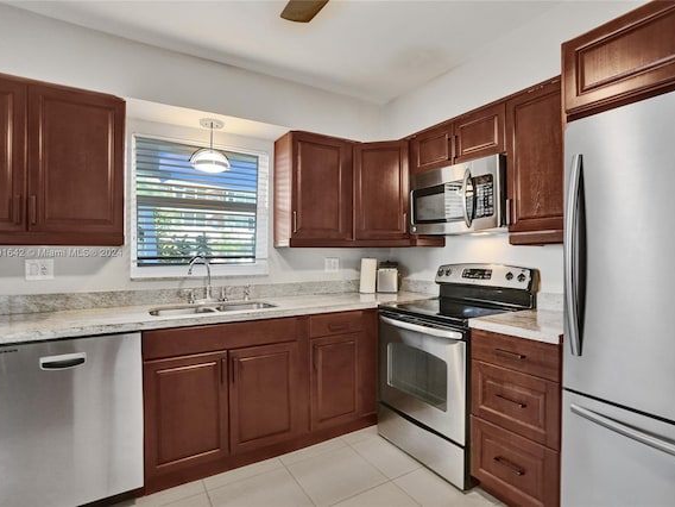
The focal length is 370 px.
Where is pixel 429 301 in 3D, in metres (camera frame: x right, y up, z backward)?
(0.68, -0.36, -2.74)

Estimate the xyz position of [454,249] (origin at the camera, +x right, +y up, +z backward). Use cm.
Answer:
(92, 3, -291)

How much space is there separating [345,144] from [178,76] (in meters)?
1.24

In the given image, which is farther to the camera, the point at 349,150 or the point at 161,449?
the point at 349,150

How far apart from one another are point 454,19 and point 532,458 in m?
2.39

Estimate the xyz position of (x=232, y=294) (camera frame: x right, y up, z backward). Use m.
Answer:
(-0.79, -0.31, -2.85)

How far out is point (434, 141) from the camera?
2.73m

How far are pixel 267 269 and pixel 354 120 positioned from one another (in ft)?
4.98

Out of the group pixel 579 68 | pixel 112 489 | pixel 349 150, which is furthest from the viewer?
pixel 349 150

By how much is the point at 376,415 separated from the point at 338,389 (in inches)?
17.1

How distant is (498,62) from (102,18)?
7.99 ft

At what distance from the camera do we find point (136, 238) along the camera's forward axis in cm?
258

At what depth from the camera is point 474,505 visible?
6.16 feet

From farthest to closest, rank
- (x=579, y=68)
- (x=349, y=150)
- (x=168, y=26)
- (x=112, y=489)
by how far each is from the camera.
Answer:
(x=349, y=150)
(x=168, y=26)
(x=112, y=489)
(x=579, y=68)

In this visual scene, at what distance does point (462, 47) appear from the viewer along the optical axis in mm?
2493

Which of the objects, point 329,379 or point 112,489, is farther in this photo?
point 329,379

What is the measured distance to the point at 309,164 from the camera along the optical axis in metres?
2.82

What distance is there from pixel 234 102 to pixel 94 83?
829 mm

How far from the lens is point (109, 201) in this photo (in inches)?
84.0

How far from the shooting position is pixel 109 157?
2.14 metres

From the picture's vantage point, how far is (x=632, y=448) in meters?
1.30

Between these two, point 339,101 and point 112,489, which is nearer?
point 112,489

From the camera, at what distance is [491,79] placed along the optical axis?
8.21 ft
